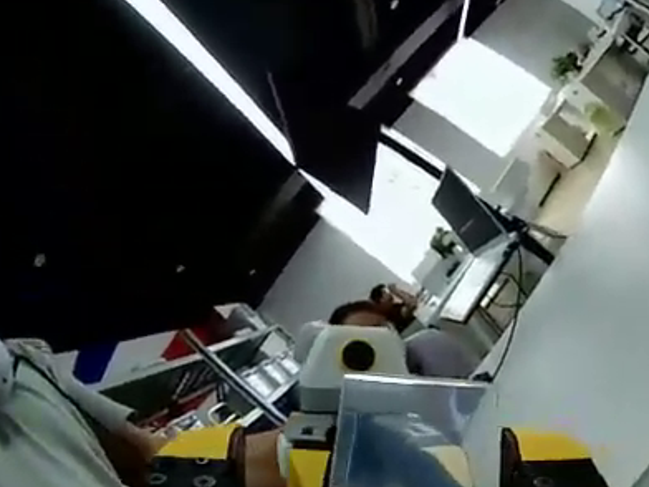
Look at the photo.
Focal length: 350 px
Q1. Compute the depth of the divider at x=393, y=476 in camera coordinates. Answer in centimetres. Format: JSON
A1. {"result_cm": 9.2}

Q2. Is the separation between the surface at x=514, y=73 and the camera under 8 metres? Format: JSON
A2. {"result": true}

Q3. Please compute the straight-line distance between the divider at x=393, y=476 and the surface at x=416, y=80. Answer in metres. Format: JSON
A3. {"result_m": 5.277}

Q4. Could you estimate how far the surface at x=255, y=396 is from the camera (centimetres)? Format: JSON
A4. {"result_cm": 201.2}

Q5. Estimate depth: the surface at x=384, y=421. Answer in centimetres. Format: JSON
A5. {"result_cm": 9.8}

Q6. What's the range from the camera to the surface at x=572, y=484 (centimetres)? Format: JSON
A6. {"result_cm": 5.2}

